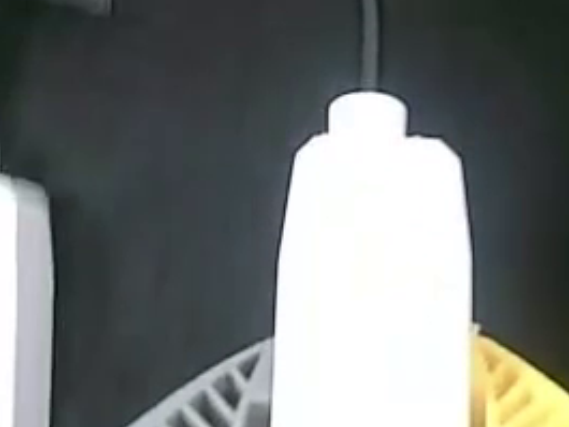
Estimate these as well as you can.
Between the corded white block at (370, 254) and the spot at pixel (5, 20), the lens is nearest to the corded white block at (370, 254).
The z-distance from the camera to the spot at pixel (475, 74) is 18.1 cm.
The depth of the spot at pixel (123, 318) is 18.4 cm.
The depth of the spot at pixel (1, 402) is 16.6 cm.
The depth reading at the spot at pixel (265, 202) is 18.3 cm.
